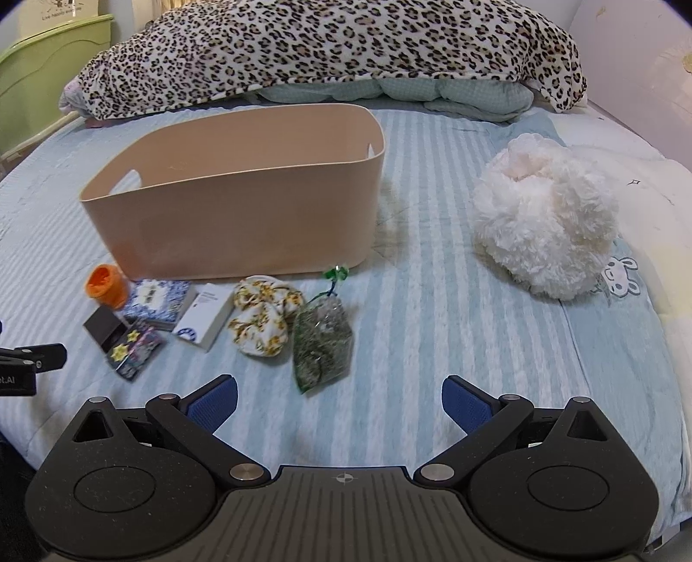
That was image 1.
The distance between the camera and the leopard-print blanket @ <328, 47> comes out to 53 centimetres.
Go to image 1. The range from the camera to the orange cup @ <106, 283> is 27 centimetres.
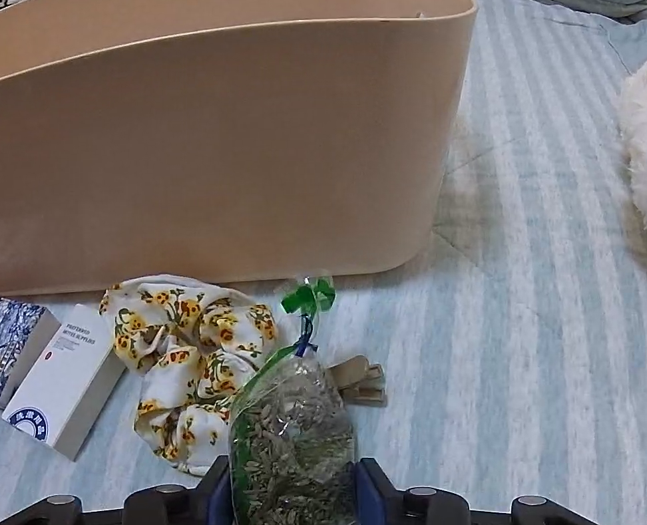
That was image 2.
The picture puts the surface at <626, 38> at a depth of 49 centimetres.
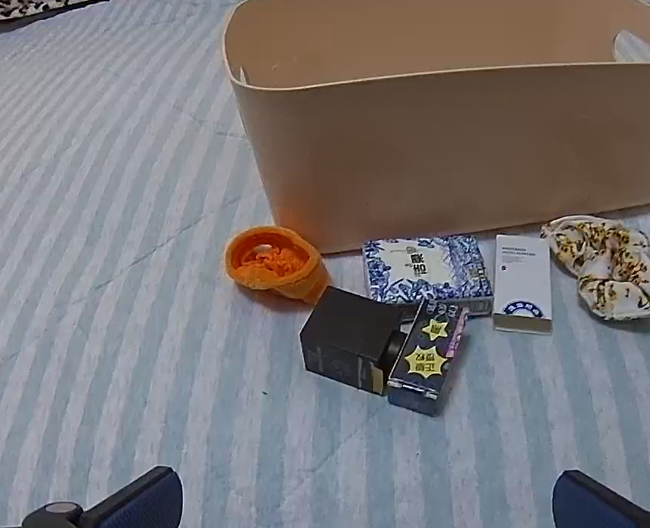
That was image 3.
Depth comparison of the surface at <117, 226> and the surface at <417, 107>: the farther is the surface at <117, 226>.
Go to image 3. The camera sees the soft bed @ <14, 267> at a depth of 35 centimetres.
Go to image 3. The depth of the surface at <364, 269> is 30 centimetres.
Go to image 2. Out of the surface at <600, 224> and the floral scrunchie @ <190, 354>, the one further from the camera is the surface at <600, 224>.
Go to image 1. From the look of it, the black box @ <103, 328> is 22 centimetres from the camera.
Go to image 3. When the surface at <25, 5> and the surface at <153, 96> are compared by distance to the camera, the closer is the surface at <153, 96>.
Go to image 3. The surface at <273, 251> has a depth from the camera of 31 centimetres.
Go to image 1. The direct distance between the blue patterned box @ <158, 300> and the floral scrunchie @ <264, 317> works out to 10 centimetres.
